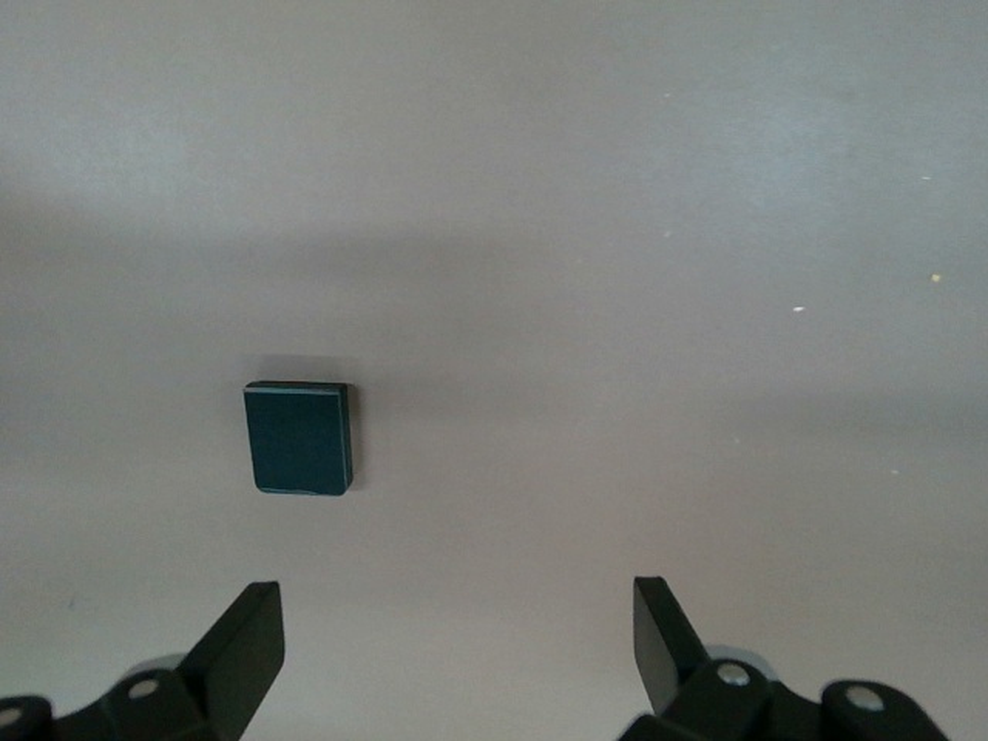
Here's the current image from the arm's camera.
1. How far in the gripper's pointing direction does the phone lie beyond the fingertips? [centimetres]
about 26.4 centimetres
